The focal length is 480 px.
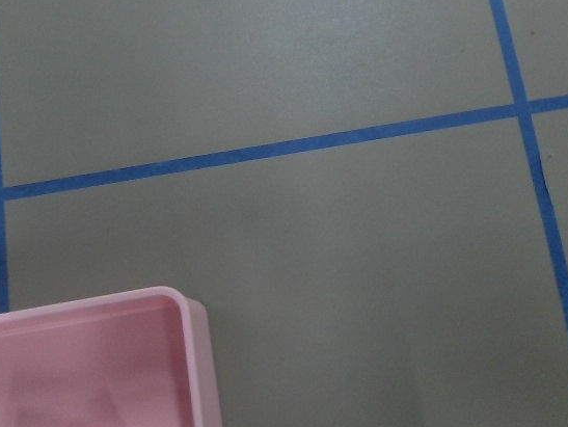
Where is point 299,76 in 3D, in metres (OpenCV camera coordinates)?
(0.012, -0.105, 0.364)

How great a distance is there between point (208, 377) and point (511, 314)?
0.212m

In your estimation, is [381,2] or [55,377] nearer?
[55,377]

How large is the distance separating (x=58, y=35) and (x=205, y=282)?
22.7 cm

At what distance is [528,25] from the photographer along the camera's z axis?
0.367 meters

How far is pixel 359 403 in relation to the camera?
0.334m

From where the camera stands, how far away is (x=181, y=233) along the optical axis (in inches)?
13.74

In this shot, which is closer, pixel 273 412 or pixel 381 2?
pixel 273 412

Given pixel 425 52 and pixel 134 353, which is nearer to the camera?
pixel 134 353

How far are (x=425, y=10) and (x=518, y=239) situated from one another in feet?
0.609

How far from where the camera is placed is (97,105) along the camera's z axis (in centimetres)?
36.3

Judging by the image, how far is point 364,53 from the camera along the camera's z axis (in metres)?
0.365

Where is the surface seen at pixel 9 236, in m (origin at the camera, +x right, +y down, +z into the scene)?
(-0.204, 0.017, 0.350)

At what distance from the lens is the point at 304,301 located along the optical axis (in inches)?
13.47

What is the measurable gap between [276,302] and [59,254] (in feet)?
0.535

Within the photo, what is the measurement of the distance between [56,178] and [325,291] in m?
0.217

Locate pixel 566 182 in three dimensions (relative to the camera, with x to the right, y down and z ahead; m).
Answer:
(0.204, -0.023, 0.352)

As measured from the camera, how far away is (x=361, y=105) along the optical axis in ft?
1.183

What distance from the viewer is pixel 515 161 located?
354 millimetres

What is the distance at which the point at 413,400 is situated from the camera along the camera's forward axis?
33.4cm

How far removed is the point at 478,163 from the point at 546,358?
143 mm
